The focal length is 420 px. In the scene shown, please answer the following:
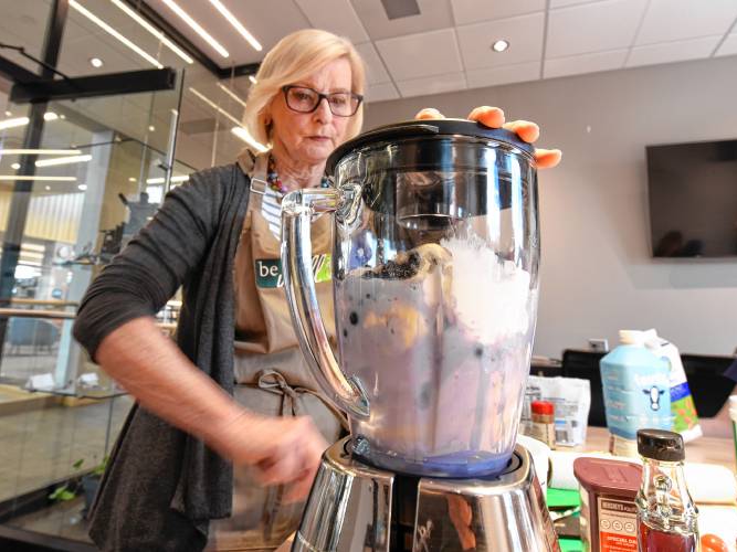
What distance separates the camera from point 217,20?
7.87 ft

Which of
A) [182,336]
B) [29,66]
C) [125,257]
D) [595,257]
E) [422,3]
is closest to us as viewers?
[125,257]

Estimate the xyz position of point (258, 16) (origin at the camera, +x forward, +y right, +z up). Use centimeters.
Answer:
(233, -62, 147)

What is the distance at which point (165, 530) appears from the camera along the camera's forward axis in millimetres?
611

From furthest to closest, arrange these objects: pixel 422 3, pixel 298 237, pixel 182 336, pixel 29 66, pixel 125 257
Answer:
1. pixel 422 3
2. pixel 29 66
3. pixel 182 336
4. pixel 125 257
5. pixel 298 237

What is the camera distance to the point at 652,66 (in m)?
2.70

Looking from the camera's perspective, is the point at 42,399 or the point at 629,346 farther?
the point at 42,399

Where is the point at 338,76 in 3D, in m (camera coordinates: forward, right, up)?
(0.72, -0.05, 0.35)

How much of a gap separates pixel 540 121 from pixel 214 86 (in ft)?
7.50

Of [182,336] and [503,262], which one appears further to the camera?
[182,336]

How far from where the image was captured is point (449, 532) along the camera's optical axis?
266 mm

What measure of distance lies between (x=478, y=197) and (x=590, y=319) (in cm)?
269

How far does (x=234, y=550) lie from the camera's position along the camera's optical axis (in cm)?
63

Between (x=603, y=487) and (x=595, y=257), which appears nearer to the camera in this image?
(x=603, y=487)

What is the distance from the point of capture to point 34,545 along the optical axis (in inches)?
52.9

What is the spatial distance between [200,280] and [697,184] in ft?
9.72

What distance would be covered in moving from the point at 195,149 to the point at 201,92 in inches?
17.2

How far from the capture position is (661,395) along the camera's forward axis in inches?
27.8

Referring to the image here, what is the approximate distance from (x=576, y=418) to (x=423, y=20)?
2.25 metres

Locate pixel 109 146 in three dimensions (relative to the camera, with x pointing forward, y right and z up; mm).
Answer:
(2002, -1265, 635)

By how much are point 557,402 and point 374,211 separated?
28.5 inches

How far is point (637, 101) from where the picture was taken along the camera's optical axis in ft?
8.94

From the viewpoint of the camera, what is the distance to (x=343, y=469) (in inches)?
11.9
